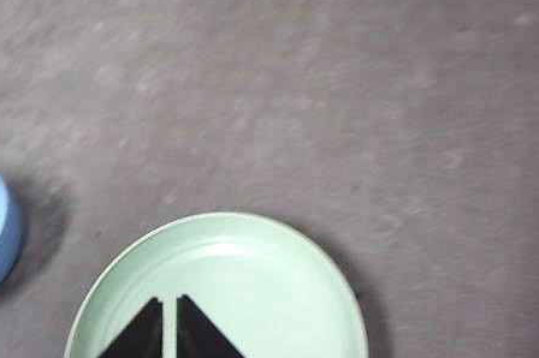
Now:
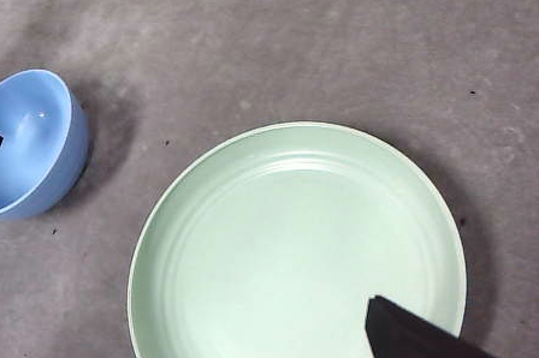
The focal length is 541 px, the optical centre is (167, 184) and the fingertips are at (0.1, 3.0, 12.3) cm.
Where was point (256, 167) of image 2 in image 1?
[183, 253]
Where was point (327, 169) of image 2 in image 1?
[246, 254]
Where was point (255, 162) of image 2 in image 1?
[182, 248]
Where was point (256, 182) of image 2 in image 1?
[184, 265]
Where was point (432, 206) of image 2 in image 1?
[334, 283]
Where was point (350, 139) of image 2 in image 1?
[263, 228]
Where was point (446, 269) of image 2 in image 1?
[350, 337]
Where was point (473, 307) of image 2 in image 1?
out of view
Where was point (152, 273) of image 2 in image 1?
[85, 357]
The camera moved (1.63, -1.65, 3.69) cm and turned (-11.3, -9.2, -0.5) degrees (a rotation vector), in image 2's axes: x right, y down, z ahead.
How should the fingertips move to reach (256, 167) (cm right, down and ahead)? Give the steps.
In image 1: (183, 253)
Lens distortion: small
With the camera's turn undone = (183, 253) rotated by (11.3, 9.2, 0.5) degrees = (271, 146)
Parallax in y = 146 − 167 = -21 px
Pixels from centre = 146 − 184 = -38 px
Depth = (focal length × move down − pixels from centre × move ahead) / parallax = (541 × (-1.65) − (-38) × 3.69) / (-21) = (-892.65 − (-140.22)) / (-21) = -752.43 / (-21) = 35.8 cm
Right of the camera = (x − centre x) × depth / focal length = (256 − 167) × 35.8 / 541 = 5.9 cm
Down from the camera = (y − centre y) × depth / focal length = (167 − 184) × 35.8 / 541 = -1.1 cm
From the fingertips = (right, down, depth) − fingertips = (5.9, -1.1, 35.8) − (0.1, 3.0, 12.3) = (5.8, -4.1, 23.5) cm
Is that point where the fingertips would close? no
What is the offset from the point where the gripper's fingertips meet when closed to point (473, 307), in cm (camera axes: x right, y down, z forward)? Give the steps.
In image 1: out of view, so can't triangulate
Depth by eye ≈ 28.3 cm
Right of the camera = (x − centre x) × depth / focal length = (473 − 167) × 28.3 / 541 = 16.0 cm
Down from the camera = (y − centre y) × depth / focal length = (307 − 184) × 28.3 / 541 = 6.4 cm
From the fingertips = (right, down, depth) − fingertips = (16.0, 6.4, 28.3) − (0.1, 3.0, 12.3) = (15.9, 3.4, 16.0) cm
Is that point where the fingertips would close? no
